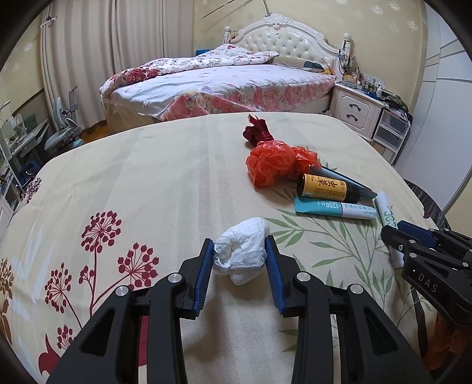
the red plastic bag located at 271,159 how wide
A: 19 mm
B: 36 mm
=> B: 36 mm
is the white tissue located at 239,255 thinner than 20 mm across
A: No
B: Yes
=> A: No
Checking: how far is the white tissue located at 239,255 from my camera right now?
A: 102 mm
B: 202 mm
=> A: 102 mm
